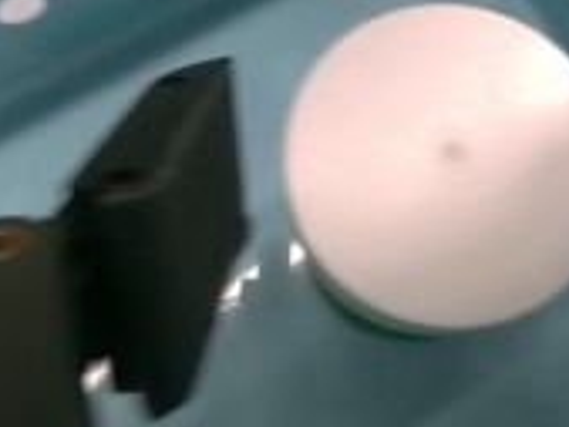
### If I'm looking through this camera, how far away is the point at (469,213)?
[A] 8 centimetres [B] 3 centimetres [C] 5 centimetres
[A]

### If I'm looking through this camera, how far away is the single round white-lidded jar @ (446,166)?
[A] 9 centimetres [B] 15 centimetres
[A]

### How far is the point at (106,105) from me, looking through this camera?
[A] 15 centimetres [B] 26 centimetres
[A]

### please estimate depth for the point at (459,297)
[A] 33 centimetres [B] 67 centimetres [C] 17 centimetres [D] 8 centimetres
[D]

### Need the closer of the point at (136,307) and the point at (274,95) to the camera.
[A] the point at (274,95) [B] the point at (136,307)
[B]

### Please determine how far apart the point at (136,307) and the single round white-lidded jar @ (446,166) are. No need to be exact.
4 centimetres

